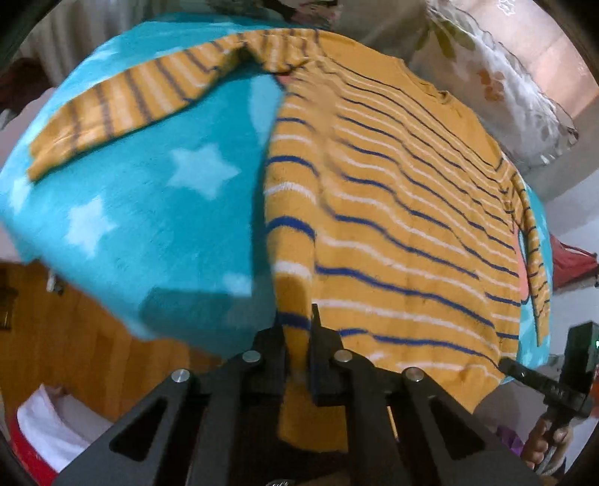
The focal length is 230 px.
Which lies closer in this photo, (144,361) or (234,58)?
(144,361)

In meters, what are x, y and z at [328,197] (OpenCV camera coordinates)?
(0.024, -0.040, 0.170)

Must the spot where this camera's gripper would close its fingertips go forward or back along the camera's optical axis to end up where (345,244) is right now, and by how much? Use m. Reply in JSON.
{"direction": "forward", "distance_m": 0.030}

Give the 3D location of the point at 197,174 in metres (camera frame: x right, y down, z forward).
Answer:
(-0.078, -0.060, 0.162)

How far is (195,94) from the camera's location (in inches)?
6.87

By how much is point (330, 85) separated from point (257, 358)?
0.277 meters

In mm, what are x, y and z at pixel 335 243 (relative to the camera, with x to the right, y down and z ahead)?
(27, -5, 159)

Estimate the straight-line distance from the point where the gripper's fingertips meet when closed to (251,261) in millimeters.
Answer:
48

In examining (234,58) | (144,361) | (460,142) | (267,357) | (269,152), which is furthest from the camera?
(460,142)

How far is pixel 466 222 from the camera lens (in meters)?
0.218

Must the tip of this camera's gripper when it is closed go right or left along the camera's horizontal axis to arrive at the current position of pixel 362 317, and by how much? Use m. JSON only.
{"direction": "right", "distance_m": 0.046}

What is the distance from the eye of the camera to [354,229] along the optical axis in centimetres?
16.6

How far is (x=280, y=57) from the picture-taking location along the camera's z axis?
205 millimetres

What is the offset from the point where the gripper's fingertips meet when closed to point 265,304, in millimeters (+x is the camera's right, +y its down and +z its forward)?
(-21, 2, 20)

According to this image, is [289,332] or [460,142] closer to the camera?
[289,332]

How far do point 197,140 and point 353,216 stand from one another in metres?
0.146

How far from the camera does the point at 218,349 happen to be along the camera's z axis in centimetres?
13.5

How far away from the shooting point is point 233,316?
5.65 inches

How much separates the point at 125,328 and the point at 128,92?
0.241m

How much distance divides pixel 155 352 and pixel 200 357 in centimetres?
3.2

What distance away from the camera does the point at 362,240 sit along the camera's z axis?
0.543 ft

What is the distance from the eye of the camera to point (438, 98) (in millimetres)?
296

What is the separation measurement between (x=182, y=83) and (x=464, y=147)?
40.2 cm

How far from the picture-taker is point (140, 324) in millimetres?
125

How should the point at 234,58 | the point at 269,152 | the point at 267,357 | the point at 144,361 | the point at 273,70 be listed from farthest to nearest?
the point at 273,70 → the point at 234,58 → the point at 269,152 → the point at 144,361 → the point at 267,357

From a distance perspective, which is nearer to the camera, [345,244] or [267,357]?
[267,357]
